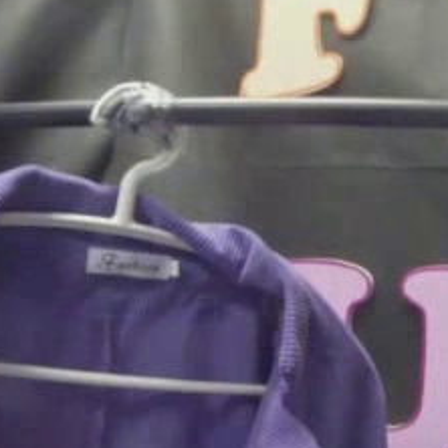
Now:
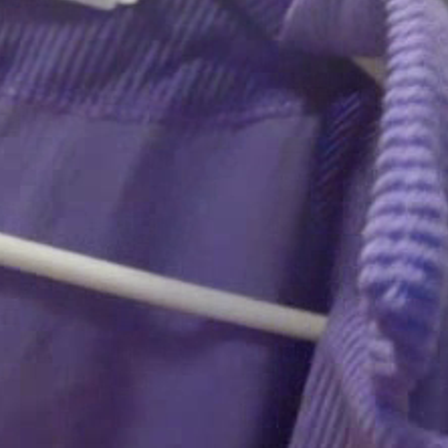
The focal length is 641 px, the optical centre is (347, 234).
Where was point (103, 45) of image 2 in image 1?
[164, 293]
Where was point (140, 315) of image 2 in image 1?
[202, 401]
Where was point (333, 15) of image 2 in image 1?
[261, 277]
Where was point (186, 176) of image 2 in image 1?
[199, 353]
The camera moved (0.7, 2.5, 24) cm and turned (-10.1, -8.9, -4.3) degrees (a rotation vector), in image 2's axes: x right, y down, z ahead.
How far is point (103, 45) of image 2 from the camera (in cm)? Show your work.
In image 1: (164, 293)
Lens distortion: too large to triangulate
Estimated depth ≈ 14.3 cm
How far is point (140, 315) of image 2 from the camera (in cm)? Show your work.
In image 1: (202, 401)
Lens distortion: too large to triangulate
Estimated depth ≈ 14.6 cm
